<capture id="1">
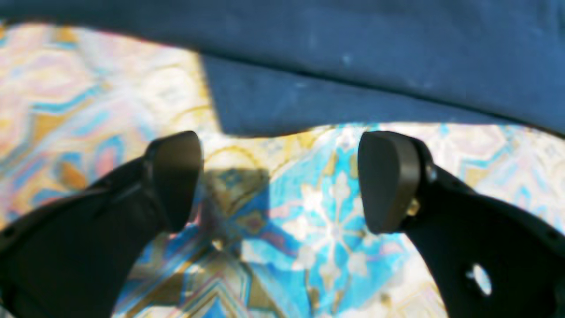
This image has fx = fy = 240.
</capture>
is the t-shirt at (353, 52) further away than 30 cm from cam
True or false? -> false
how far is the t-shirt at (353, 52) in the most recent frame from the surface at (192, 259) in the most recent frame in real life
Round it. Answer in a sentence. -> It's about 15 cm.
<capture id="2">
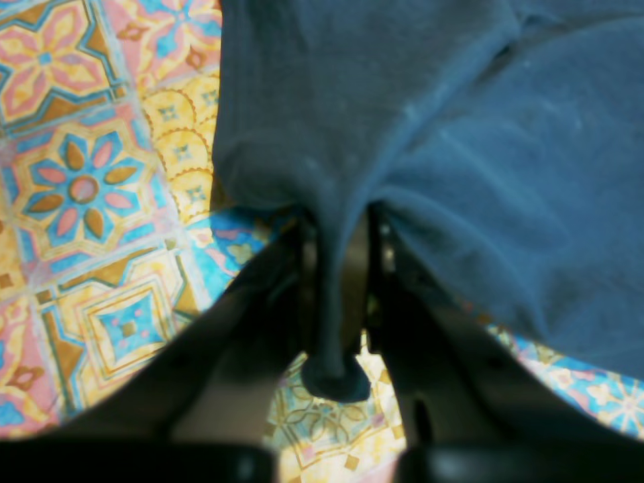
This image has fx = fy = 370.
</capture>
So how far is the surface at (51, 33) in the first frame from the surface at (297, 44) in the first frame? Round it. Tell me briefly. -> About 13 cm apart.
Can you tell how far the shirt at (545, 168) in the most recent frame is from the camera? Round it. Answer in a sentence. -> The camera is 22 cm from the shirt at (545, 168) in the most recent frame.
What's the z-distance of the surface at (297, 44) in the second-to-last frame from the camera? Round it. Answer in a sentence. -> It's about 14 cm away.
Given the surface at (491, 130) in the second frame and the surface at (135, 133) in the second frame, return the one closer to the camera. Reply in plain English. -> The surface at (491, 130) in the second frame, by the look of it.
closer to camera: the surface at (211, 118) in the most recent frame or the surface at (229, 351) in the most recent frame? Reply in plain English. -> The surface at (229, 351) in the most recent frame, by the look of it.
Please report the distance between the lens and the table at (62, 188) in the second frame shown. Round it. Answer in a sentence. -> The depth is 23 cm.
